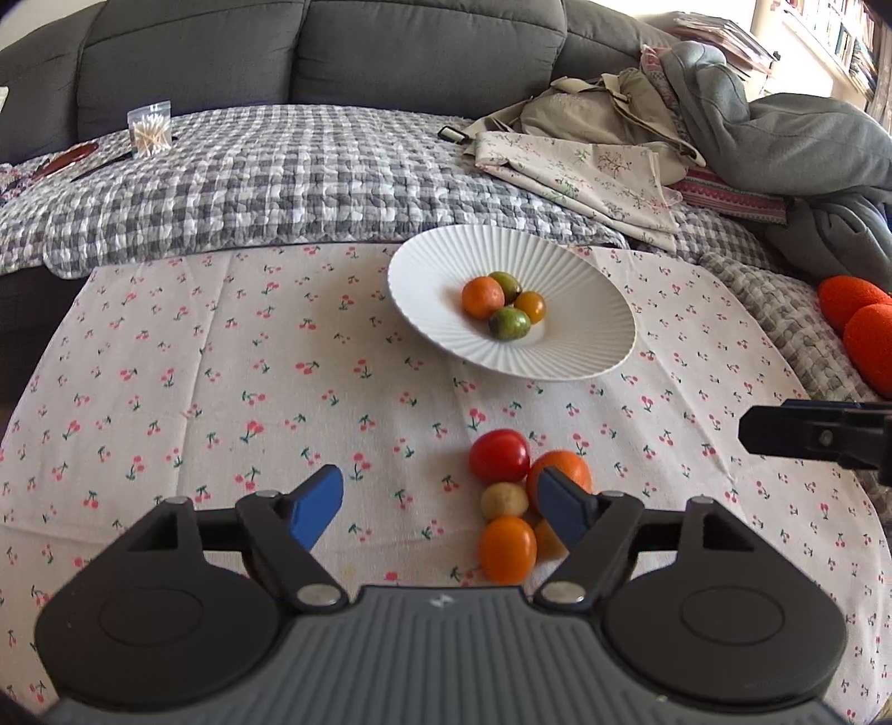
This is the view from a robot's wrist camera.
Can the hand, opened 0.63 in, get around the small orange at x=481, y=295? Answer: Nope.
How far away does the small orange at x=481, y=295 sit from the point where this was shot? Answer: Around 33.7 cm.
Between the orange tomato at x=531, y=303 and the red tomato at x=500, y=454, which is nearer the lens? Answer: The red tomato.
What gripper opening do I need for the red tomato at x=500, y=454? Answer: Around 3.6 cm.
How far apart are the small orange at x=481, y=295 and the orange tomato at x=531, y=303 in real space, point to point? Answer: Around 4.5 cm.
